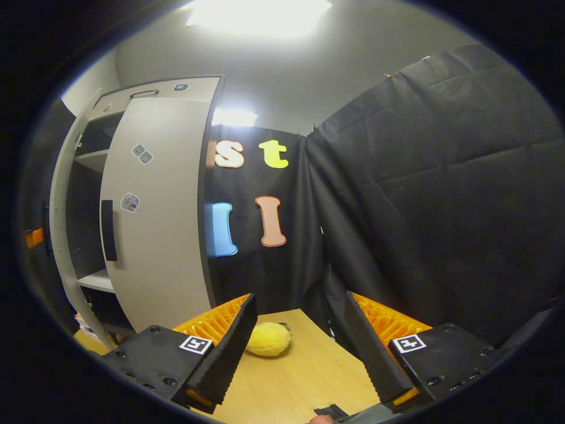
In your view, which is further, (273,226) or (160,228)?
(273,226)

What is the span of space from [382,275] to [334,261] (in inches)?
12.65

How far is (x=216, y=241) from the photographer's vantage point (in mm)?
842

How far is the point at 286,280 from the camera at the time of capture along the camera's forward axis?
0.979 m

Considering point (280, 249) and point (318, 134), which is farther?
point (318, 134)

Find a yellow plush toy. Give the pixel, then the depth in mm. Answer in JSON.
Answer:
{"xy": [268, 340], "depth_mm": 475}

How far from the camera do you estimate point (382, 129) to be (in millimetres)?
654

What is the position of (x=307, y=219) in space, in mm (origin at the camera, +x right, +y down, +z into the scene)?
(153, 55, 1136)

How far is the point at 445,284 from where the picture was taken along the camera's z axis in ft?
1.332

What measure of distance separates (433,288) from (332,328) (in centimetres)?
69.4

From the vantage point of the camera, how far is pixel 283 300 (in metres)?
0.939

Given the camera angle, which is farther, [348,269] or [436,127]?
[348,269]

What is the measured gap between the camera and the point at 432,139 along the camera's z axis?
1.450 feet

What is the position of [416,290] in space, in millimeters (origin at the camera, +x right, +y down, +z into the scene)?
(494, 336, 514)

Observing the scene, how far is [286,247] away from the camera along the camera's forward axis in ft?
3.353

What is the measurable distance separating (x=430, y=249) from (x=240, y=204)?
890mm

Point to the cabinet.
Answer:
(117, 97)

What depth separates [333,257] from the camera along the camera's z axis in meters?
1.007

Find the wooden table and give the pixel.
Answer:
(305,377)

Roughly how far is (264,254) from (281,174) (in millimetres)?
571
